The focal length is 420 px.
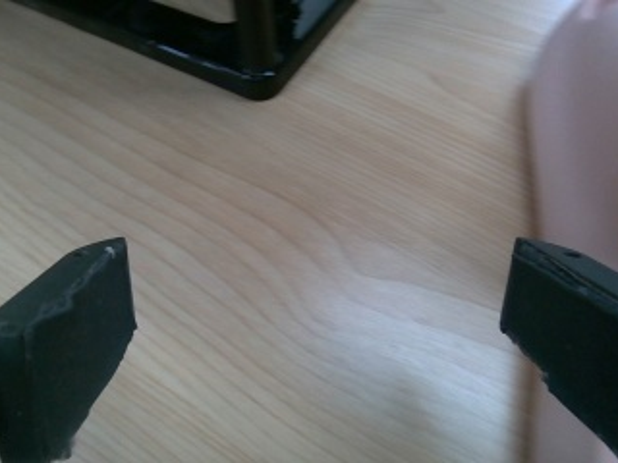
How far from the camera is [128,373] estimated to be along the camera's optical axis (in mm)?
146

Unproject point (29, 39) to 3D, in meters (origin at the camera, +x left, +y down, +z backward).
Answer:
(0.166, -0.114, -0.237)

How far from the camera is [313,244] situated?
17.0 centimetres

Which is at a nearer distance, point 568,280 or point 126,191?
point 568,280

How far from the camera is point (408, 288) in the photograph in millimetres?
160

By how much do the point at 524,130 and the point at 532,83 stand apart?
0.030 meters

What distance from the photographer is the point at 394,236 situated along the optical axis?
171mm

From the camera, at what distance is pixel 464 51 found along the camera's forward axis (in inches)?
8.66

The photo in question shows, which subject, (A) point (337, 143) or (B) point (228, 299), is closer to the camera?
(B) point (228, 299)

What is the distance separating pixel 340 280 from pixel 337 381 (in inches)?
1.45

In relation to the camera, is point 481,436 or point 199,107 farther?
point 199,107

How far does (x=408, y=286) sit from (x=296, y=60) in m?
0.124

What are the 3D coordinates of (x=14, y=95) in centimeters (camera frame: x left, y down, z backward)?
(15.9, -7.4, -21.5)

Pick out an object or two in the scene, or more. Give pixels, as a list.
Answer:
- loose slipper (613, 136)

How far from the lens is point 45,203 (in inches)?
7.12

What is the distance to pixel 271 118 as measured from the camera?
0.201m

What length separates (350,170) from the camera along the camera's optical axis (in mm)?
186

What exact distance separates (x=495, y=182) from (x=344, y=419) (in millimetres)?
114
